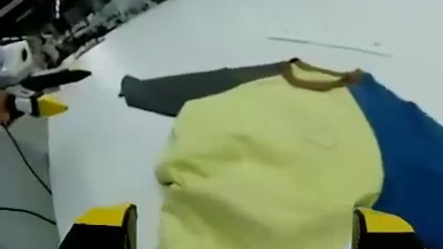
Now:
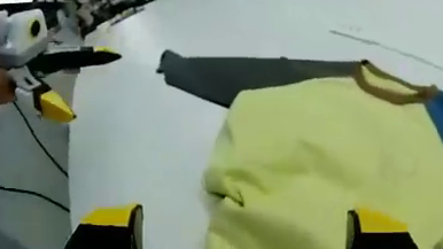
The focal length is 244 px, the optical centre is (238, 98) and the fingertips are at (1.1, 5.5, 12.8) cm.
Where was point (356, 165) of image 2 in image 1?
[284, 148]
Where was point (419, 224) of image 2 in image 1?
[342, 189]
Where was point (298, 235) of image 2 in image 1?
[234, 208]
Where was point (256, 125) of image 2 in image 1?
[197, 127]
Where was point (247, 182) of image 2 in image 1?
[187, 171]
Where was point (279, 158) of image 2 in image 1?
[215, 150]
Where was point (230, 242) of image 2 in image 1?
[176, 216]
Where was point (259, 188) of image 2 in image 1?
[199, 175]
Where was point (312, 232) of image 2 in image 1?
[246, 204]
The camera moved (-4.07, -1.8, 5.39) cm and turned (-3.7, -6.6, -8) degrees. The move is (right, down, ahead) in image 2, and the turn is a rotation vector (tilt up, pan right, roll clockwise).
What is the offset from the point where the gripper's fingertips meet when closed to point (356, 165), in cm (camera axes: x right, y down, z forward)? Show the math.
Same point in image 1: (284, 148)
Lens distortion: too large to triangulate
Depth by eye: about 21.0 cm
Right of the camera: about 11.4 cm
Down from the camera: about 6.5 cm
From the fingertips = (right, down, depth) - fingertips = (11.4, 6.5, 21.0) - (1.1, 5.5, 12.8) = (10.3, 1.0, 8.2) cm
Between the fingers? no
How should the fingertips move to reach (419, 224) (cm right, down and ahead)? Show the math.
Same point in image 1: (342, 189)
Lens distortion: too large to triangulate
Depth by eye: about 13.8 cm
Right of the camera: about 14.8 cm
Down from the camera: about 10.3 cm
From the fingertips = (right, down, depth) - fingertips = (14.8, 10.3, 13.8) - (1.1, 5.5, 12.8) = (13.7, 4.8, 1.0) cm
Between the fingers? no
